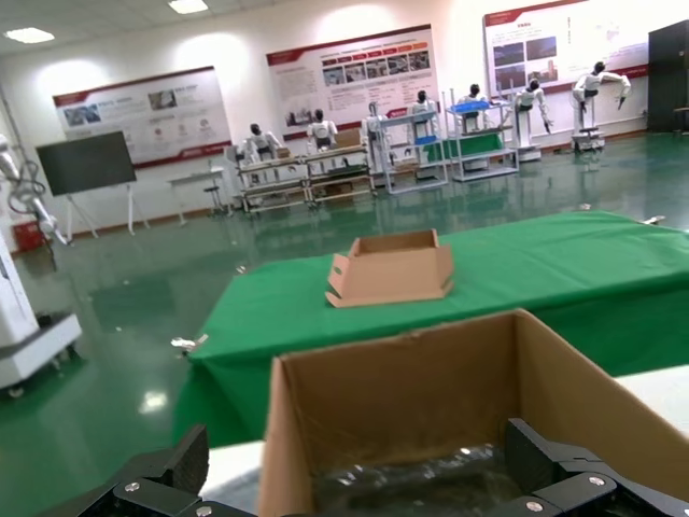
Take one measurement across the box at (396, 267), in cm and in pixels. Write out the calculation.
Actual size ≈ 29.7 cm
Edges: (329, 274), (452, 262)
Size in the image = √((452 − 329)² + (274 − 262)²) = 124 px
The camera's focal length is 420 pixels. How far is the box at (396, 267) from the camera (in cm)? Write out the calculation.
Depth = focal length × actual size / size in the image = 420 × 29.7 / 124 = 100.6 cm
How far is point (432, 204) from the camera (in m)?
5.744
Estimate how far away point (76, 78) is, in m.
7.205
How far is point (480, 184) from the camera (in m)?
6.414
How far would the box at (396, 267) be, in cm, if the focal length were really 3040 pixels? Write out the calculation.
Depth = focal length × actual size / size in the image = 3040 × 29.7 / 124 = 728.1 cm
